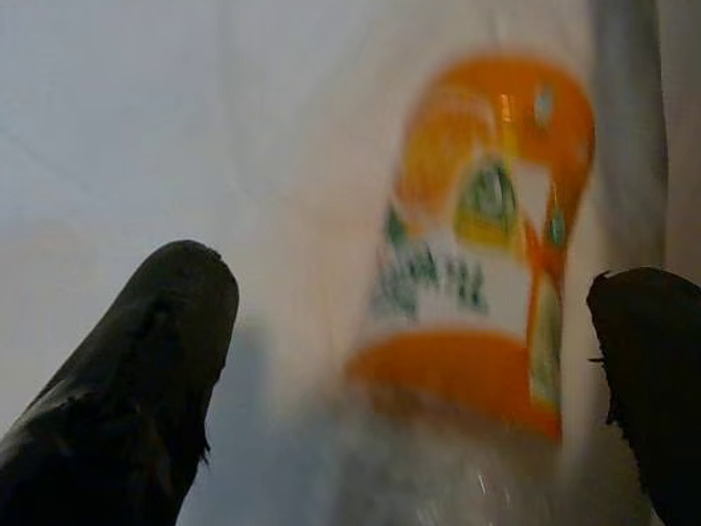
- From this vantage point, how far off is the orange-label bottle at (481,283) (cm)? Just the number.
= 12.7
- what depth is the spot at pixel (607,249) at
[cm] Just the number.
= 16.9
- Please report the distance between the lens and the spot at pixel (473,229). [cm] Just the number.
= 13.2
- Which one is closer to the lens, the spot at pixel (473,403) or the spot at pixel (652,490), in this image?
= spot at pixel (652,490)
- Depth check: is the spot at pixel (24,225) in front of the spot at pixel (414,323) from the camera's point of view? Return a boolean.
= False
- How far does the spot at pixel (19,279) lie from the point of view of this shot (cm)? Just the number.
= 16.8
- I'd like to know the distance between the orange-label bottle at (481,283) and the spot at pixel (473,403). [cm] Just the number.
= 2.7
